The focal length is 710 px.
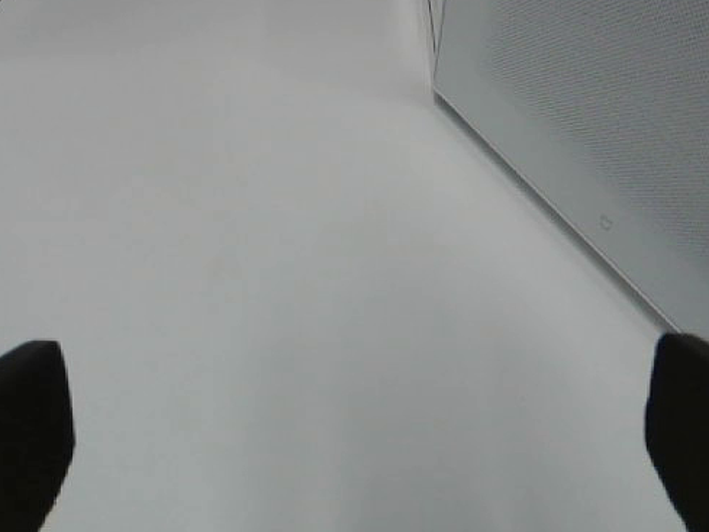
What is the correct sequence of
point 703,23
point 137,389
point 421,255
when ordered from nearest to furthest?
point 703,23, point 137,389, point 421,255

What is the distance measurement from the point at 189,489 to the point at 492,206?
249 mm

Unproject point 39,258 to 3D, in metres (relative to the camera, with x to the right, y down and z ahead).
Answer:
(-0.190, -0.005, 0.438)

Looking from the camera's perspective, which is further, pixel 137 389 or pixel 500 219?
pixel 500 219

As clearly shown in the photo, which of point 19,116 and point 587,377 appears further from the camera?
point 19,116

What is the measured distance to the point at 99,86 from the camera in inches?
21.26

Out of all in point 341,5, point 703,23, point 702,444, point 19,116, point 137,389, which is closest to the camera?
point 702,444

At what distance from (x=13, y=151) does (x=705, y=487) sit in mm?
496

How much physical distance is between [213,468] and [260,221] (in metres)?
0.161

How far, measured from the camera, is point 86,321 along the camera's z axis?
1.348ft

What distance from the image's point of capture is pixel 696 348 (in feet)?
0.369

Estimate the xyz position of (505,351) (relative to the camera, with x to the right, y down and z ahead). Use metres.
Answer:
(0.083, 0.047, 0.401)

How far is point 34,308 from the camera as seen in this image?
0.416 meters

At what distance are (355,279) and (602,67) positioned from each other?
182mm

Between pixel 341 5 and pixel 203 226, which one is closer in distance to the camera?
pixel 203 226

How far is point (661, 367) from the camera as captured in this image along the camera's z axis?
118 mm

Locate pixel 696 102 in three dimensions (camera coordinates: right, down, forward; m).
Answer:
(0.156, -0.075, 0.322)

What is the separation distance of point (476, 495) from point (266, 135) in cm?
28.2

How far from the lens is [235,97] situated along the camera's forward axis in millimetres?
533

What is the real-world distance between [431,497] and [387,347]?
0.083 meters

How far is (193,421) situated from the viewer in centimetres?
37.4

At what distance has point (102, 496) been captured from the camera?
1.150 ft

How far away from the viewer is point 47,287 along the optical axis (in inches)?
16.73
